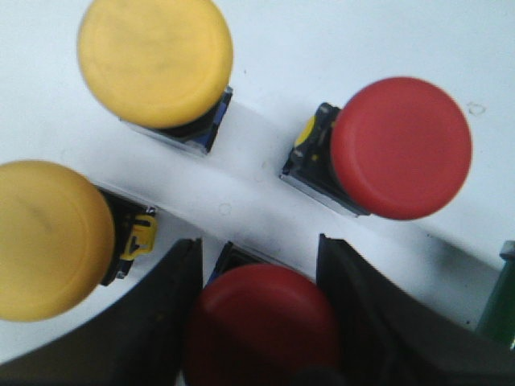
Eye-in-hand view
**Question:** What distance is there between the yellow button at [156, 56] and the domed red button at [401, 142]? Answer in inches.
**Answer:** Approximately 2.6 inches.

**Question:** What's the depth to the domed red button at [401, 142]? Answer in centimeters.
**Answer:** Approximately 10.5 centimeters.

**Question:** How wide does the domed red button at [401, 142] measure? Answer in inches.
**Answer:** Approximately 1.5 inches.

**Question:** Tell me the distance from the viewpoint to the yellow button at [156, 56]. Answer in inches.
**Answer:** Approximately 3.9 inches.

